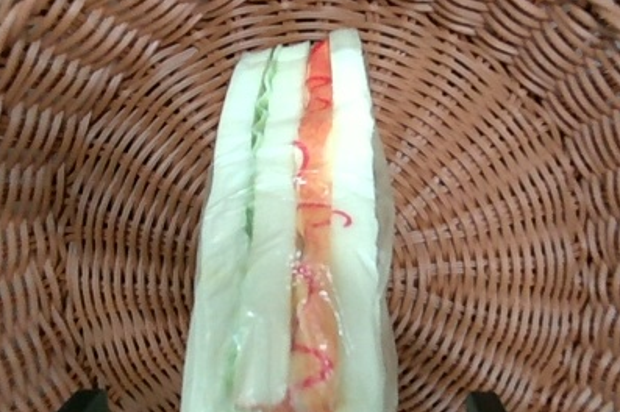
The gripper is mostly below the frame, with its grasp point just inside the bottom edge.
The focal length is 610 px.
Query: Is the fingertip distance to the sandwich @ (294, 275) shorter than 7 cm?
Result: yes
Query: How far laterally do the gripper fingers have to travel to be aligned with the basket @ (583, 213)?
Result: Close to 11.3 cm right.
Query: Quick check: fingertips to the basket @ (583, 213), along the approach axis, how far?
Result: 8.8 cm along the approach axis.
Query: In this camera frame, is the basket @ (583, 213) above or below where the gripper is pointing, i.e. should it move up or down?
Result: Nudge it up.
